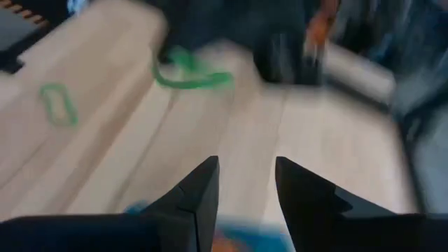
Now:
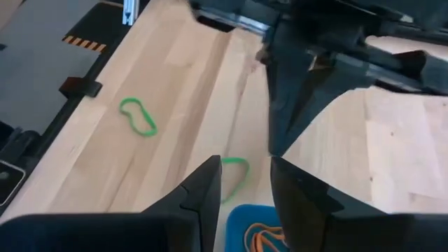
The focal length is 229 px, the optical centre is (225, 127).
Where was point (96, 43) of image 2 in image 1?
[41, 17]
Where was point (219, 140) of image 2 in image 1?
[139, 143]
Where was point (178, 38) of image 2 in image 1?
[124, 39]
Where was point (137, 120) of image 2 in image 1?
[57, 108]
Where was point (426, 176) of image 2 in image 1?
hidden
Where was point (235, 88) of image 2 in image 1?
[168, 98]
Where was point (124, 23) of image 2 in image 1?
[68, 7]
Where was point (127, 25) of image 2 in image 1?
[70, 11]
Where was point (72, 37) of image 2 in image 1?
[10, 2]
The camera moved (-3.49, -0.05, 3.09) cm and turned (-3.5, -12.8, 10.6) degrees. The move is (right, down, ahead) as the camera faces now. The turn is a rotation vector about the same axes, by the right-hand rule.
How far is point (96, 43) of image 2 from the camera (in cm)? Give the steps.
Same point in image 1: (41, 17)
Lens distortion: small
With the camera's turn undone = (41, 17) rotated by (3.5, 12.8, -10.6) degrees = (95, 44)
Parallax in x = 95 - 96 = -1 px, too small to triangulate
Estimated depth: about 156.8 cm
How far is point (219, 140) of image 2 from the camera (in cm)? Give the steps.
Same point in image 1: (139, 143)
Lens distortion: small
With the camera's turn undone = (139, 143) rotated by (3.5, 12.8, -10.6) degrees = (196, 139)
Parallax in x = 196 - 219 = -23 px
Pixels from centre = 196 - 225 = -29 px
Depth = (focal length * move right - pixels from centre * move ahead) / parallax = (229 * (-3.49) - (-29) * 3.09) / (-23) = (-799.21 - (-89.61)) / (-23) = -709.6 / (-23) = 30.9 cm
